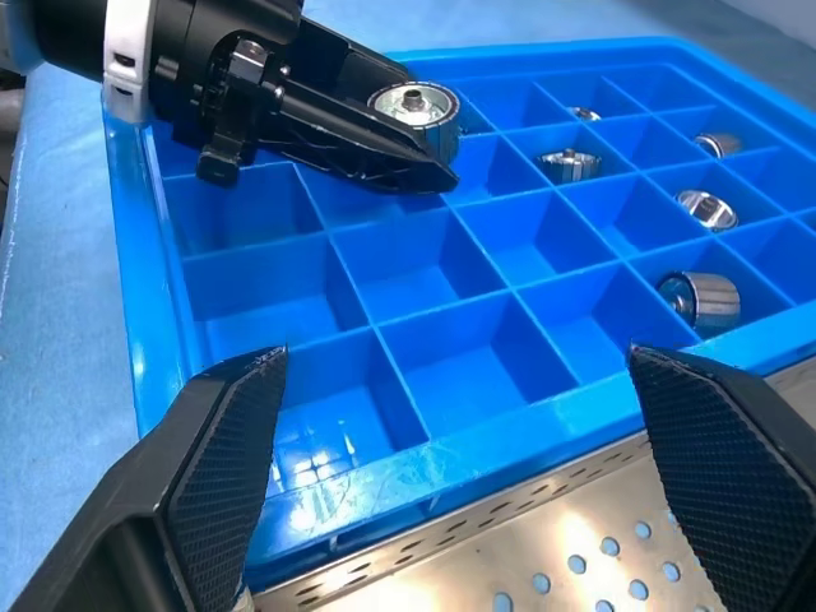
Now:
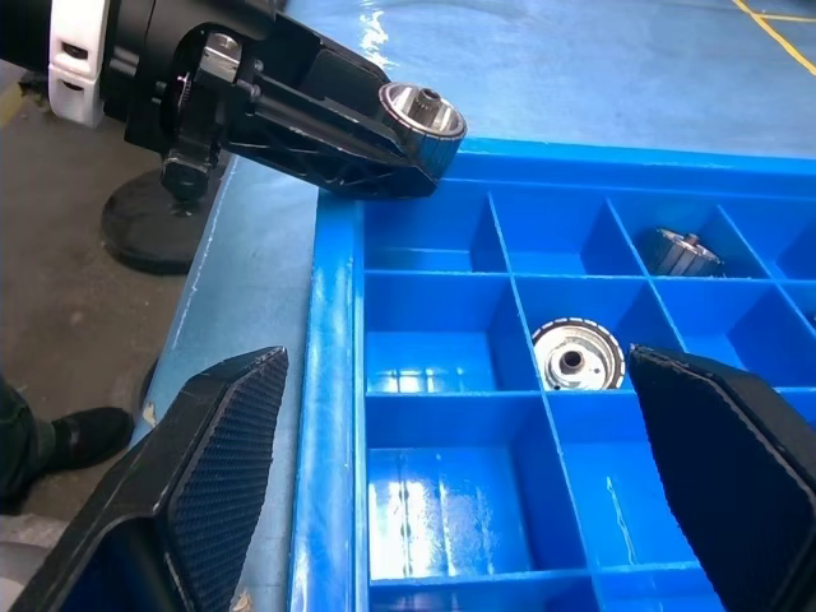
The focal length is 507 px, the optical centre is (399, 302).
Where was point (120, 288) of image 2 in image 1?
out of view
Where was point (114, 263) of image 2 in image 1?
out of view
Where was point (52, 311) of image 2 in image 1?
out of view
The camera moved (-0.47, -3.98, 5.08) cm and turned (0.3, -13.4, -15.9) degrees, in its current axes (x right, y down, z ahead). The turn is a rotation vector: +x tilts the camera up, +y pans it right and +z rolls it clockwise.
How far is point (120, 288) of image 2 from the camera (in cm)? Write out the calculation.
Same point in image 1: out of view, so can't triangulate
Estimated depth ≈ 103.5 cm
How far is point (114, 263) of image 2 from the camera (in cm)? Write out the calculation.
Same point in image 1: out of view, so can't triangulate
Estimated depth ≈ 107.5 cm
